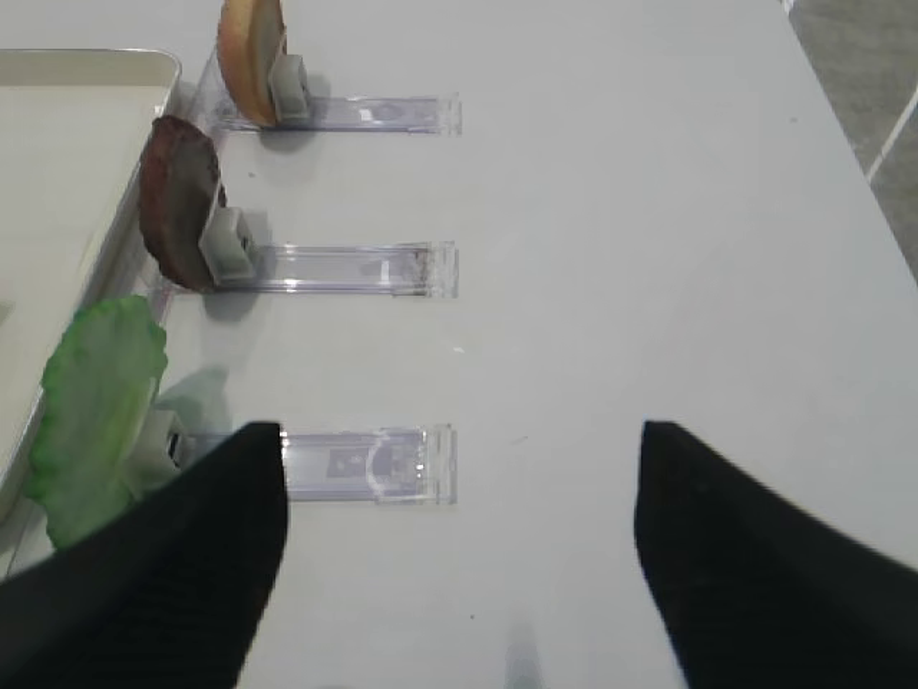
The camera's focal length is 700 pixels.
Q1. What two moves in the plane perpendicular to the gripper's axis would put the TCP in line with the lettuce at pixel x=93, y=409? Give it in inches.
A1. 5.6 in left / 2.5 in down

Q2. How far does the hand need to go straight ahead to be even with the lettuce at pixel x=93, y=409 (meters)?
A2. 0.138 m

